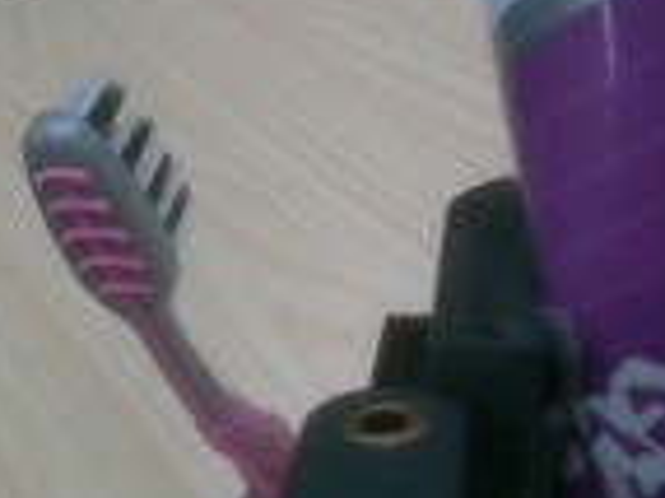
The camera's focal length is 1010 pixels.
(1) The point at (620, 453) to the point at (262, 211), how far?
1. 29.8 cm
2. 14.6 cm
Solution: 1
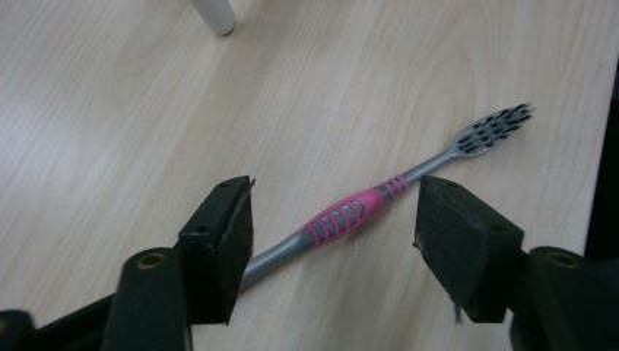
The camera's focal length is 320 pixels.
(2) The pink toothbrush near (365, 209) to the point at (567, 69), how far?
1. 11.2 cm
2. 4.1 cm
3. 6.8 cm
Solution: 1
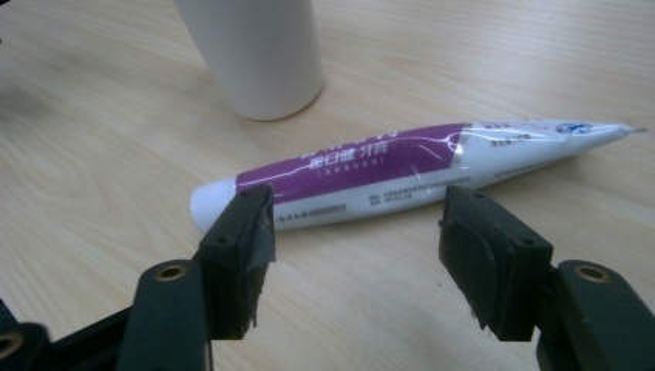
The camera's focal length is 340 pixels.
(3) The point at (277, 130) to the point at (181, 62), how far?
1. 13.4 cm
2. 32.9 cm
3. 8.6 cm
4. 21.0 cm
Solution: 1
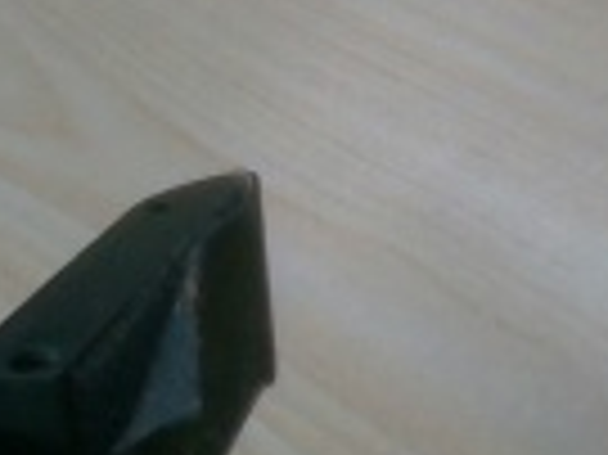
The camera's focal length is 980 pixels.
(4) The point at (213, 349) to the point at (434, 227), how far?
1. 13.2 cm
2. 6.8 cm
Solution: 2
